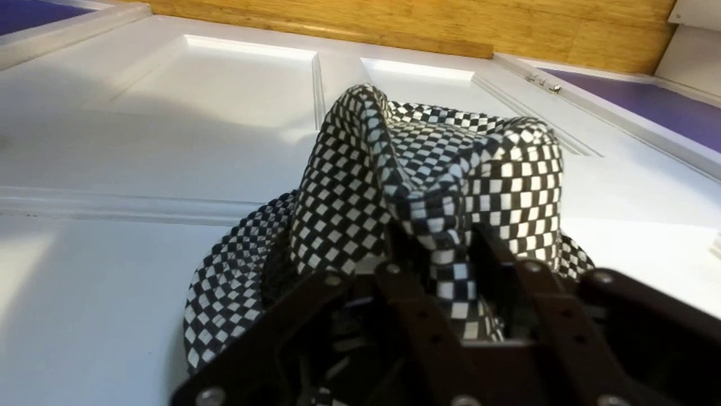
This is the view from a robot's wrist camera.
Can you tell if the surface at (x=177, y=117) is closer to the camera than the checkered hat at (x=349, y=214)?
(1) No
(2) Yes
(1) No
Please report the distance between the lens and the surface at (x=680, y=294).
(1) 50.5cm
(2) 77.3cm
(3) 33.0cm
(3) 33.0cm
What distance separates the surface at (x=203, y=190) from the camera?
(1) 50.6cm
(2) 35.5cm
(2) 35.5cm
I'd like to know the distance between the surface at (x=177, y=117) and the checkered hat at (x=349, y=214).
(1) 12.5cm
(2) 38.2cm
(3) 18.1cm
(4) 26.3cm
(2) 38.2cm
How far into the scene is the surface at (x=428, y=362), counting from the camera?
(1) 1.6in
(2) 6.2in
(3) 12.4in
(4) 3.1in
(4) 3.1in
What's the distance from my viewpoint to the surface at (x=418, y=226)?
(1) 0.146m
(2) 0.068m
(1) 0.146m
